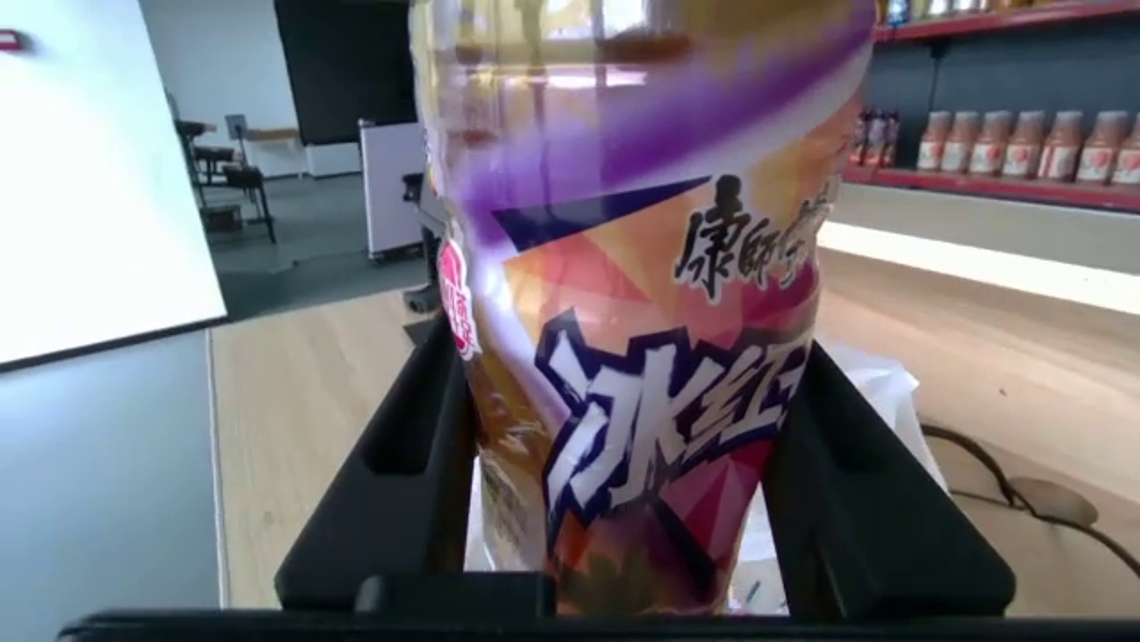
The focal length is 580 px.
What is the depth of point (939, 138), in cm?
157.3
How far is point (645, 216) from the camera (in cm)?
6.5
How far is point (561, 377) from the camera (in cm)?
7.6
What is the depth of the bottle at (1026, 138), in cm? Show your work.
Physical size ~ 16.2 cm
Edges: (1017, 178), (1033, 112)
Size in the image = sqrt((1033 - 1017)**2 + (178 - 112)**2) = 68 px
Depth = focal length * physical size / size in the image = 580 * 16.2 / 68 = 138.2 cm
